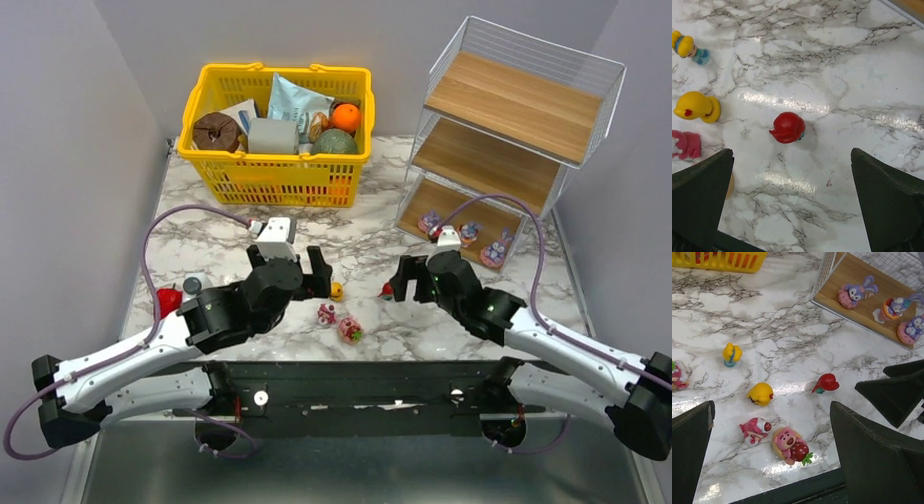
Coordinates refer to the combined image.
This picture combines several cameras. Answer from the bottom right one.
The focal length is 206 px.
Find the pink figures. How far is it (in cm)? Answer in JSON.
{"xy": [754, 431], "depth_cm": 31.6}
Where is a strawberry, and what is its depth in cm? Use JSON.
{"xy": [792, 444], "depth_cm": 34.1}
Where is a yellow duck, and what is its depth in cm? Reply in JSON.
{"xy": [760, 393], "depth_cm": 32.9}
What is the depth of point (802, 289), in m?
0.472
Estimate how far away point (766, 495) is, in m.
0.346
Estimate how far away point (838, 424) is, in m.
0.128
